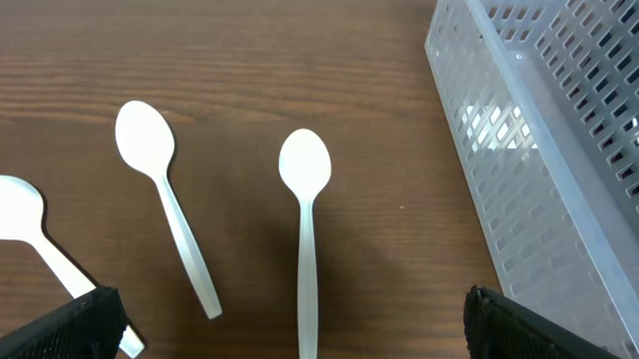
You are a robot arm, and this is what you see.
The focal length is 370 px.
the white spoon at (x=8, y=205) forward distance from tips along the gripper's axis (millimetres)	132
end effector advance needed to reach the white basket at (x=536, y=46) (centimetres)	29.1
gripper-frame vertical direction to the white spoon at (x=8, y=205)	down
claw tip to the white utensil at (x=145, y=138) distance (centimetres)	20.8
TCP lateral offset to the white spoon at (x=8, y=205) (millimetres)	182 to the left
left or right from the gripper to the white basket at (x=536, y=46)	right
